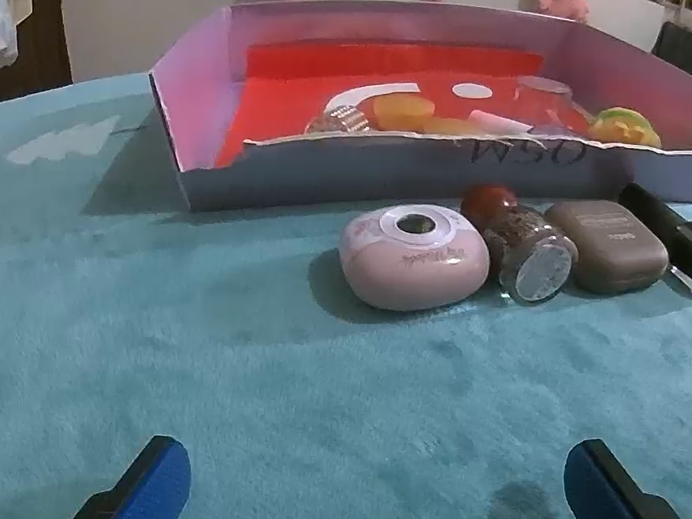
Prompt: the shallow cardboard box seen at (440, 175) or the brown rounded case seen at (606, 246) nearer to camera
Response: The brown rounded case

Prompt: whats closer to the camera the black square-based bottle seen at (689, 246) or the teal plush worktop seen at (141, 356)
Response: The teal plush worktop

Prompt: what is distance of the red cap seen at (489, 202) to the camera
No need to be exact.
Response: Approx. 18 centimeters

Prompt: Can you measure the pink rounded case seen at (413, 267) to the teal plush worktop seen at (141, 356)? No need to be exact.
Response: Approx. 9 centimeters

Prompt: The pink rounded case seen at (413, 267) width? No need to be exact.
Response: Approx. 5 centimeters

